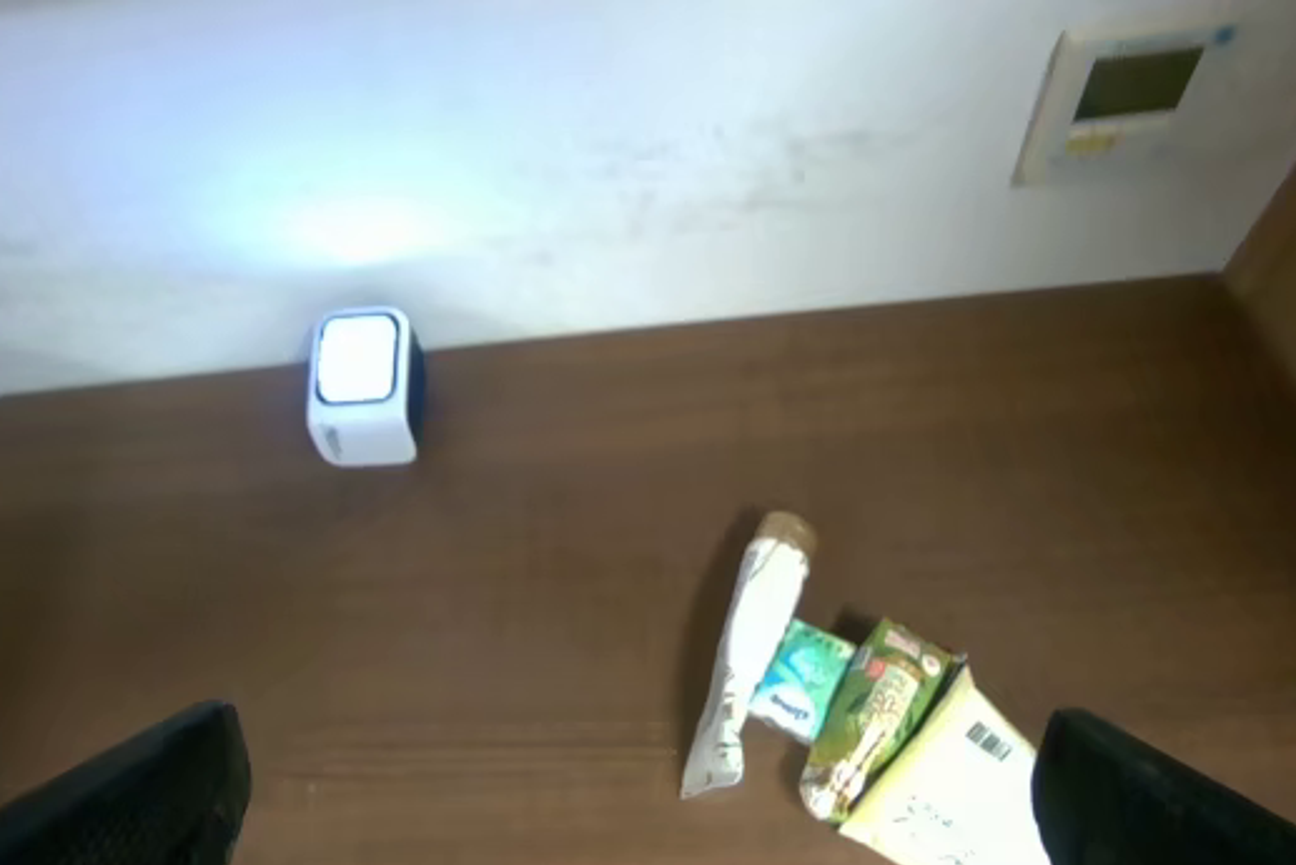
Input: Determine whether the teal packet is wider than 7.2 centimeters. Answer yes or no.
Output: no
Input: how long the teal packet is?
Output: 7 centimeters
